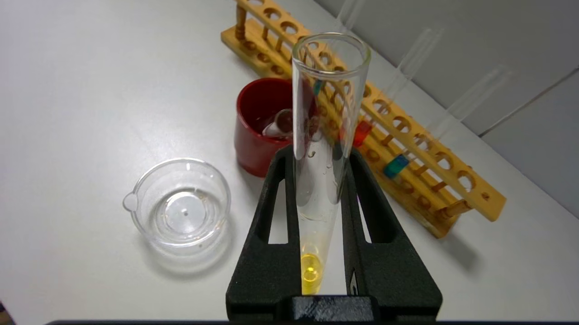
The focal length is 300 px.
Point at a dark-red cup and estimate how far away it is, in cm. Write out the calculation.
Position in the image: (264, 98)
Edge pixels: (263, 78), (263, 177)
Apparent size = 177 - 78 = 99 px
Physical size: about 10.8 cm
Depth = focal length * physical size / apparent size = 300 * 10.8 / 99 = 32.7 cm
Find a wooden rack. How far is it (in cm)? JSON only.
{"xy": [439, 190], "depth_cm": 38.8}
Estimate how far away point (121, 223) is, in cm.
28.8
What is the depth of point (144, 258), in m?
0.278
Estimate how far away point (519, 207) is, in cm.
43.0
